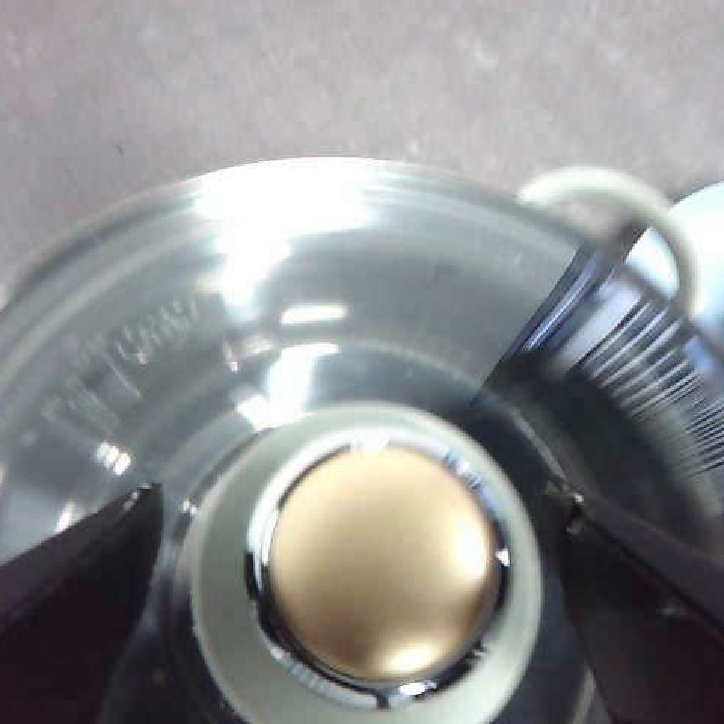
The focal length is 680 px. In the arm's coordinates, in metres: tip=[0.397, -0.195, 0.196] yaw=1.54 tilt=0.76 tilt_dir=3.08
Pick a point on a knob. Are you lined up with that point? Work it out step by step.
Knob: at (380, 560)
Spot straight below the gripper: (353, 501)
Offset right in the picture ≈ 0.004 m
Offset up in the picture ≈ -0.013 m
Picture right, in the arm's axes = (cos(yaw), sin(yaw)) = (cos(1.54), sin(1.54)) = (0.031, 1.000)
Picture up, in the arm's axes = (-sin(yaw), cos(yaw)) = (-1.000, 0.031)
Move = offset right * picture right + offset up * picture up = 0.004 * (0.031, 1.000) + (-0.013) * (-1.000, 0.031) = (0.013, 0.004) m
Goal = tip + move = (0.397, -0.195) + (0.013, 0.004) = (0.410, -0.191) m
Length of the move = sqrt(0.013^2 + 0.004^2) = 0.014 m
Lined up (within 0.02 m)? 0.014 < 0.02, so yes
